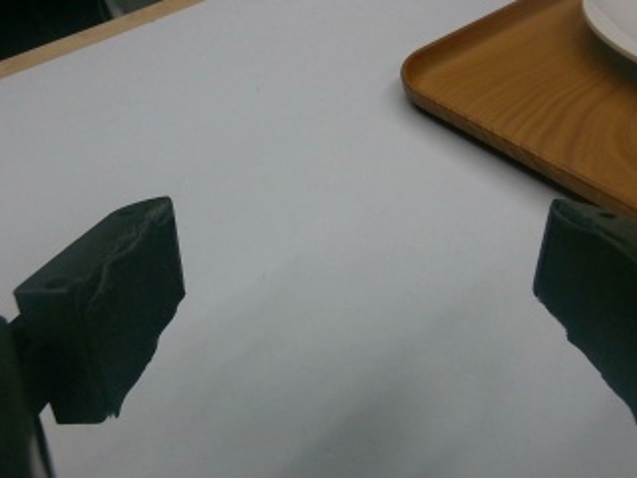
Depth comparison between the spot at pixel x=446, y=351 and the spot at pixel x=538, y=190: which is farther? spot at pixel x=538, y=190
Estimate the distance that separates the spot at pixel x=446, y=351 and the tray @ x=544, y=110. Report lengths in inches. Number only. 5.6
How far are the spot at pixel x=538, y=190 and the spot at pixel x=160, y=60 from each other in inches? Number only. 10.6
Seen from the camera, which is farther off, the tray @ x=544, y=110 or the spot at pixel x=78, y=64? spot at pixel x=78, y=64
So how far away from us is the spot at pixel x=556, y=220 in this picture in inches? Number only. 3.5
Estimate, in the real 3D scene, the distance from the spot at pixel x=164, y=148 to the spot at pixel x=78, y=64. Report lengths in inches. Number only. 6.2
